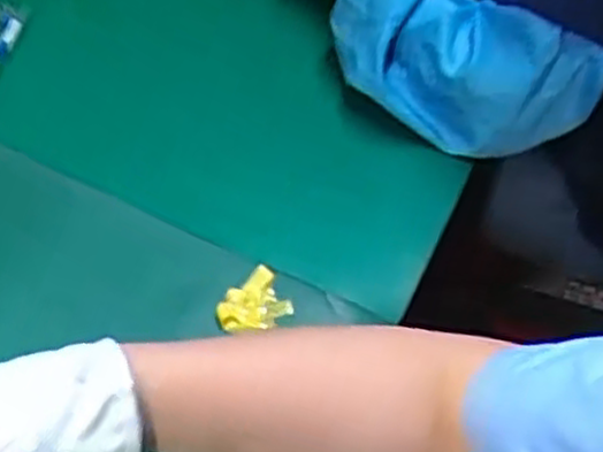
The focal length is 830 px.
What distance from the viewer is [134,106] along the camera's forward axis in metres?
0.856

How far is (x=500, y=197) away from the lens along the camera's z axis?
0.860 m

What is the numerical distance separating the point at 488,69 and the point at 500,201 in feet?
0.873

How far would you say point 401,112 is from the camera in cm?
65.6

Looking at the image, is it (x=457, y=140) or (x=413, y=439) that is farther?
(x=457, y=140)

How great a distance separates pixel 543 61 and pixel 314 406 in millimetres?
322

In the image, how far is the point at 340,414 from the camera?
0.414 m

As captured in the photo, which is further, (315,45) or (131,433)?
(315,45)

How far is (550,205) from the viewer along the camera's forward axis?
87.5cm

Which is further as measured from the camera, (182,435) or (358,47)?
(358,47)

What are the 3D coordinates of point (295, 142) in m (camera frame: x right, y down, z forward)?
(-0.009, -0.081, 0.848)

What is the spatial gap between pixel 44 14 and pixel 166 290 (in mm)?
387

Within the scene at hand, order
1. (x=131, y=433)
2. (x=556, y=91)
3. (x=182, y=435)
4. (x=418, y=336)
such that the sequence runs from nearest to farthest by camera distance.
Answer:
(x=131, y=433) < (x=182, y=435) < (x=418, y=336) < (x=556, y=91)

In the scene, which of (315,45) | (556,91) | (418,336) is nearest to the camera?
(418,336)

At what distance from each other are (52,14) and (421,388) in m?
0.535

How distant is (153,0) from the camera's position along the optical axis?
763 millimetres

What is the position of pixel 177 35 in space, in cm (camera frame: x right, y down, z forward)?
(-11.4, -17.3, 78.0)

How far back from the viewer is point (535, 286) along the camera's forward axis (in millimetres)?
931

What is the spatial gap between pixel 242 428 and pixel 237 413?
0.010 meters

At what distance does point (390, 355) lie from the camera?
0.432 metres

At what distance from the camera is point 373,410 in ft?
1.370

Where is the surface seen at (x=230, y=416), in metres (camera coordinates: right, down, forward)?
(-0.033, 0.092, 0.395)

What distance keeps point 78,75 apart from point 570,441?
2.080 feet
